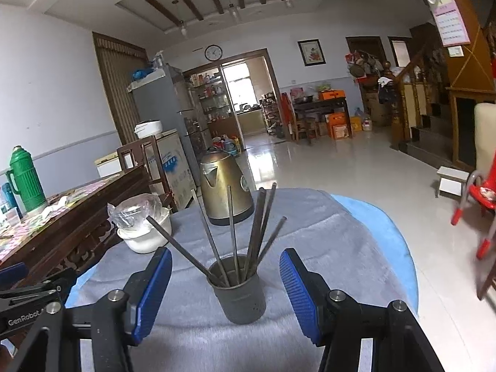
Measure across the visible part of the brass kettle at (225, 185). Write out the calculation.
True size ≈ 14.0 cm
Opposite edges: (201, 194), (245, 179)
Size in pixels = sqrt((245 - 201)^2 + (194 - 179)^2) = 46 px
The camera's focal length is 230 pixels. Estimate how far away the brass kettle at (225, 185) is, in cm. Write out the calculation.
Distance from the camera = focal length * true size / size in pixels = 230 * 14.0 / 46 = 70.0 cm
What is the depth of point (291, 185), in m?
2.40
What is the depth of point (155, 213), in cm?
64.0
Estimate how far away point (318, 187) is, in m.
2.15
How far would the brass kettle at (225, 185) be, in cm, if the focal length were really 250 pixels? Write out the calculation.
Distance from the camera = focal length * true size / size in pixels = 250 * 14.0 / 46 = 76.1 cm
